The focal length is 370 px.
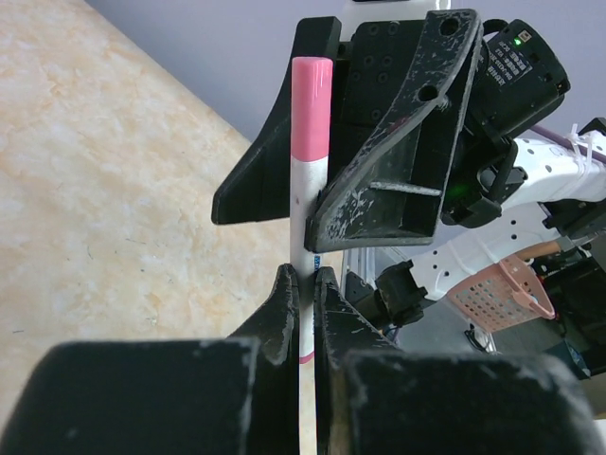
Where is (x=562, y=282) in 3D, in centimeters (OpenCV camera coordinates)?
(272.2, 58.5, 390.5)

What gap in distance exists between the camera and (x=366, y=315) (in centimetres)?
61.8

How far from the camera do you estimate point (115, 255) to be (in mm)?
414

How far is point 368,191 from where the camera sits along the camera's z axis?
0.452ft

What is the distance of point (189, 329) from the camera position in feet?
1.401

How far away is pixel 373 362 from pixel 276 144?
13.8cm

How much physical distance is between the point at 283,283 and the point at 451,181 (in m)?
0.215

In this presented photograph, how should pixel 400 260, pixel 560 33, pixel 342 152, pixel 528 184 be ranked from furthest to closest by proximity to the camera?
pixel 400 260
pixel 560 33
pixel 528 184
pixel 342 152

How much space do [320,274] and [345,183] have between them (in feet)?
0.107

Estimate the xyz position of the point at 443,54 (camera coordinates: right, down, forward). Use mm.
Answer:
(56, -72, 152)

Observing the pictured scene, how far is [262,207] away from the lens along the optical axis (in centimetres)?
16.3

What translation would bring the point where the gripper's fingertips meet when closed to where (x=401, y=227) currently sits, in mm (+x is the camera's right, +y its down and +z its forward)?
(43, -20, 23)

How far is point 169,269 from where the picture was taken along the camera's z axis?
1.483 feet

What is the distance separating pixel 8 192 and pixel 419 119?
413 millimetres

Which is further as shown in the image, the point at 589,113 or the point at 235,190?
the point at 589,113

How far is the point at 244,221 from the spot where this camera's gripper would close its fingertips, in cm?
3.5

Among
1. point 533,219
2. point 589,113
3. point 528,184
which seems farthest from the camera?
point 589,113

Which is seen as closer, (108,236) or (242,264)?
(108,236)

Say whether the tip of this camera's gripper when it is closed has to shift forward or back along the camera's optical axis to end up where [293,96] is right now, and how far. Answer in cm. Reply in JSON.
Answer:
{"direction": "back", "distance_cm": 3.8}

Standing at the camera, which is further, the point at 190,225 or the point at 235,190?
the point at 190,225

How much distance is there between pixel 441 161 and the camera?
0.166 m

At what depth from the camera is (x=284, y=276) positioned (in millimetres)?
127

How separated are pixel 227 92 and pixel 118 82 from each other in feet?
0.747

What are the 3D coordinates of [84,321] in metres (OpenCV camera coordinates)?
(-0.215, 0.090, 0.353)

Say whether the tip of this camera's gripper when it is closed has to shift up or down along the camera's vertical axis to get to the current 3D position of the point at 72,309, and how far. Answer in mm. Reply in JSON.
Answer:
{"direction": "down", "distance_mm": 59}

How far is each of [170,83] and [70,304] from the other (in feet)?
1.529

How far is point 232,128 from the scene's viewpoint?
2.418 ft
